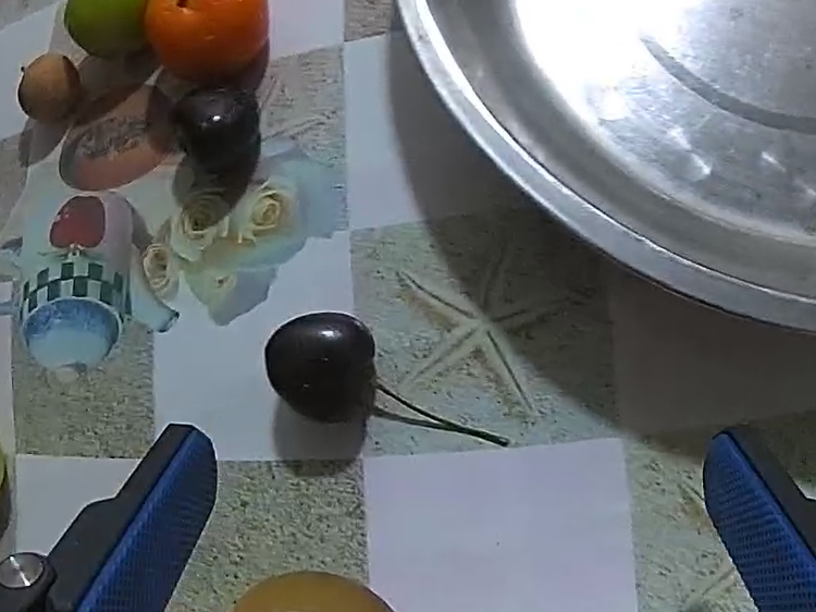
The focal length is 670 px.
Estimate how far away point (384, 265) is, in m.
0.18
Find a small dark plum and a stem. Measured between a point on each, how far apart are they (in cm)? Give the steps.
Small dark plum: at (322, 355), depth ≈ 15.6 cm
Stem: at (443, 424), depth ≈ 16.5 cm
Gap in the image plane ≈ 3.4 cm
Depth gap = 16.5 − 15.6 = 0.9 cm
Straight-line distance = √(gap in the image plane² + depth gap²) = √(3.4² + 0.9²) = 3.5 cm
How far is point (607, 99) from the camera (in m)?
0.18
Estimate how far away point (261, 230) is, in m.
0.19
